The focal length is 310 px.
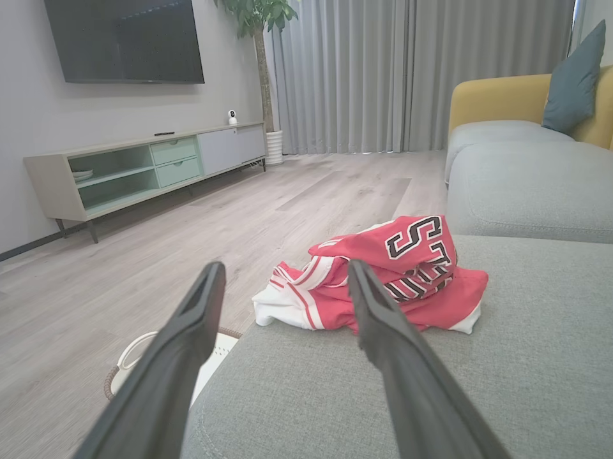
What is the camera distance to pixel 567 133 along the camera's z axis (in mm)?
1708

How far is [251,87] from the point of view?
3.52 meters

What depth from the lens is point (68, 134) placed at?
181.0cm

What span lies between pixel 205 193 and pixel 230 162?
35.7 cm

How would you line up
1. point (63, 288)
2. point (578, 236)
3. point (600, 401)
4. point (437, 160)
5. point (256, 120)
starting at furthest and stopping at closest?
point (256, 120)
point (437, 160)
point (63, 288)
point (578, 236)
point (600, 401)

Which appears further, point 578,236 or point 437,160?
point 437,160

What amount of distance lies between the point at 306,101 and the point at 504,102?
223.0cm

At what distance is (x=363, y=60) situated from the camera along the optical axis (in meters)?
3.60

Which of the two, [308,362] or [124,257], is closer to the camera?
[308,362]

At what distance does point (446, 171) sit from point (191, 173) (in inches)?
69.14

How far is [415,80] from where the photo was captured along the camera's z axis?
11.413ft

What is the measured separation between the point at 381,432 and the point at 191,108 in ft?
9.79

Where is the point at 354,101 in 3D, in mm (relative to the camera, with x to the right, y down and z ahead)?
(562, -1508, 3783)

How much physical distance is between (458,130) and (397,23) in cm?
177.2

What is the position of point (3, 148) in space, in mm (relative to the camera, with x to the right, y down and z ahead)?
(-1604, -438, 1513)

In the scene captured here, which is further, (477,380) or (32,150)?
(32,150)

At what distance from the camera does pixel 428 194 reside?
2.02 metres

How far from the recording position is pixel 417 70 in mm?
3444

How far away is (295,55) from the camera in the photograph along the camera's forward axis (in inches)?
152.46

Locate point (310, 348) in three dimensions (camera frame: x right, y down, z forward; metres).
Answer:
(0.004, 0.123, 0.318)

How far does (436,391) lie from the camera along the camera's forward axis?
2.39 inches

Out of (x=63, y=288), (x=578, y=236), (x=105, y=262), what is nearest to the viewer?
(x=578, y=236)

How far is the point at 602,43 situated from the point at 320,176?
6.174 feet
